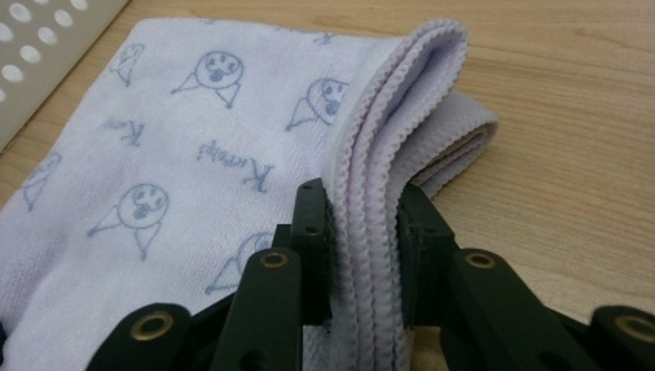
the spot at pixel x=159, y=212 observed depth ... 11 cm
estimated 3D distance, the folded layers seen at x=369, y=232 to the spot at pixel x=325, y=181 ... 2 cm
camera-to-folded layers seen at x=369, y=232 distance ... 8 cm
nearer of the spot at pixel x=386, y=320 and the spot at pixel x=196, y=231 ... the spot at pixel x=386, y=320
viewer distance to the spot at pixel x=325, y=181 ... 9 cm
